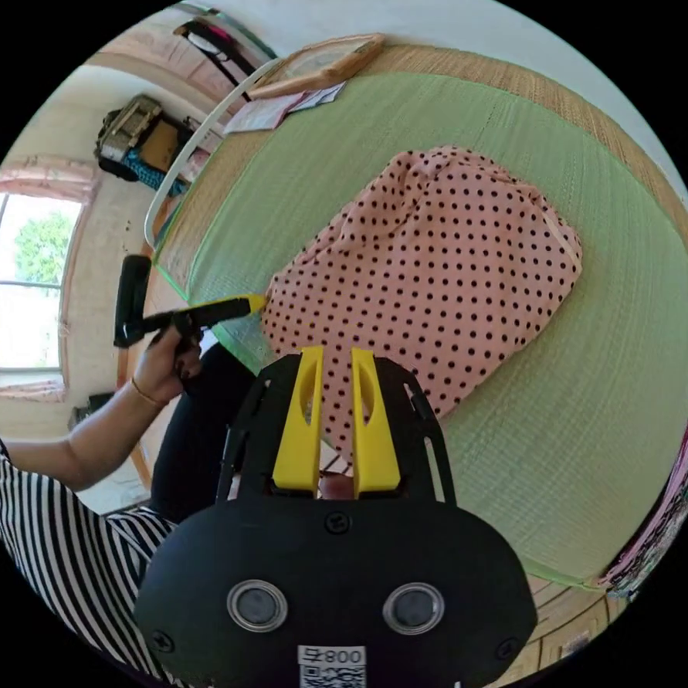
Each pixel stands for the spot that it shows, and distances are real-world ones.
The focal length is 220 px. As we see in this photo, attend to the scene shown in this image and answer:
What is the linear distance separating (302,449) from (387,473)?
0.03 meters

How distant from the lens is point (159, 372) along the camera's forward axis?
200mm

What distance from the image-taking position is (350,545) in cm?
3.8

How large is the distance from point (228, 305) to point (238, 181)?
218 mm

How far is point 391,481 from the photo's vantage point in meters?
0.06

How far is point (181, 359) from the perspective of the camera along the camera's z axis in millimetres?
220

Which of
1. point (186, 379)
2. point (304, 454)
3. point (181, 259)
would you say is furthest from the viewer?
point (181, 259)

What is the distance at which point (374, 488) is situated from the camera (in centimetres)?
5.8

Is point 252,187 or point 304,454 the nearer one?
point 304,454

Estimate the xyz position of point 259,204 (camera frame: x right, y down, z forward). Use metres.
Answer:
(-0.106, -0.179, 0.231)

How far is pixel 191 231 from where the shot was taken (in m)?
0.29

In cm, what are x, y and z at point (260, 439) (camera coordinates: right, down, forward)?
(-3.0, 3.4, 6.8)

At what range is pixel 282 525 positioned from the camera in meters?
0.04

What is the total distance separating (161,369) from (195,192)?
1.239ft

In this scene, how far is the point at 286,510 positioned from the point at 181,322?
0.23 meters

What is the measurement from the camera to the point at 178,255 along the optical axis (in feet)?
1.00

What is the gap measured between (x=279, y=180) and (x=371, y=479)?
1.025 ft

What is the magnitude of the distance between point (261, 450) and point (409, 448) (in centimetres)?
5.2

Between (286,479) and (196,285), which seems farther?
(196,285)

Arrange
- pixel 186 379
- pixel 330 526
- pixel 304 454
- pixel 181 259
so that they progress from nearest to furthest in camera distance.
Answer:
1. pixel 330 526
2. pixel 304 454
3. pixel 186 379
4. pixel 181 259

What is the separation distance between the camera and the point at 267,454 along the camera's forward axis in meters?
0.06

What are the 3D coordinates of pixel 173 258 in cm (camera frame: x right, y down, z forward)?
(-31.8, -16.6, 31.3)
